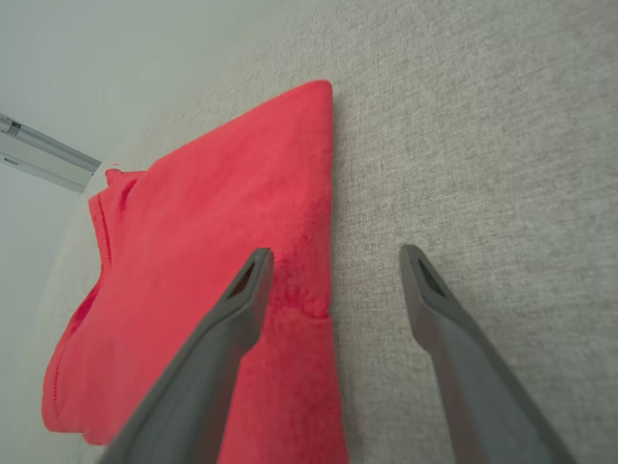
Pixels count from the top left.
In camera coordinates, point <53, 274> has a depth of 46.2 centimetres.
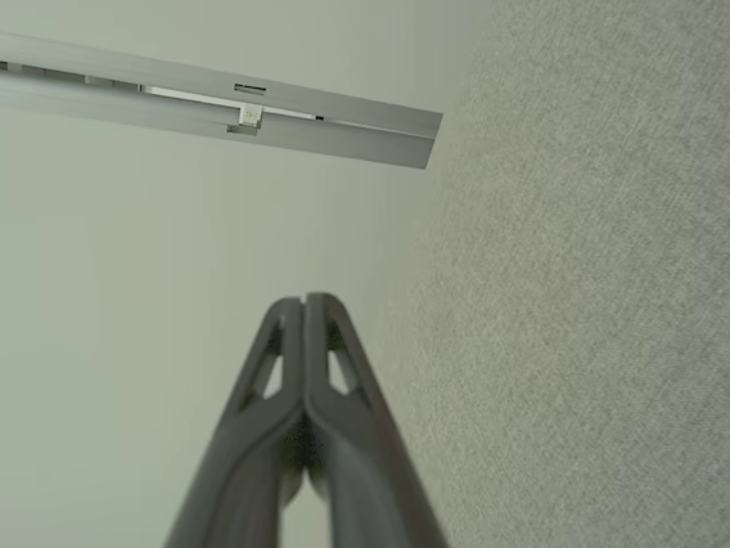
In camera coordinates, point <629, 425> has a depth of 21.6 centimetres.
